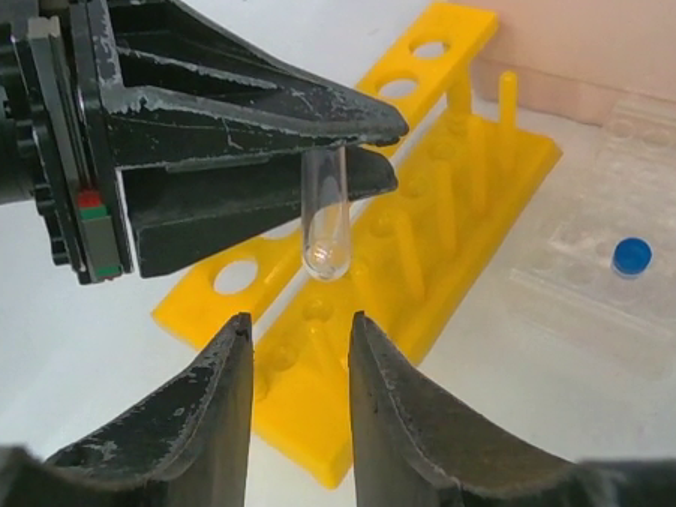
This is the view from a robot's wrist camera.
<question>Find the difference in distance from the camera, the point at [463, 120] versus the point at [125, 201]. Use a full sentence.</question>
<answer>The distance from the camera to the point at [463, 120] exceeds that to the point at [125, 201] by 19.1 centimeters.</answer>
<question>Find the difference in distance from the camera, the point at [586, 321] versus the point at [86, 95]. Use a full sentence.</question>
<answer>The distance from the camera to the point at [586, 321] exceeds that to the point at [86, 95] by 17.8 centimeters.</answer>
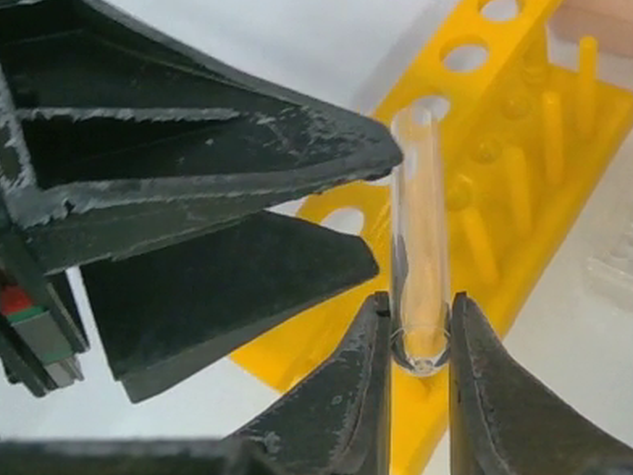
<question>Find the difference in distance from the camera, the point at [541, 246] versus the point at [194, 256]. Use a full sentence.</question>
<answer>The distance from the camera to the point at [541, 246] exceeds that to the point at [194, 256] by 11.9 centimeters.</answer>
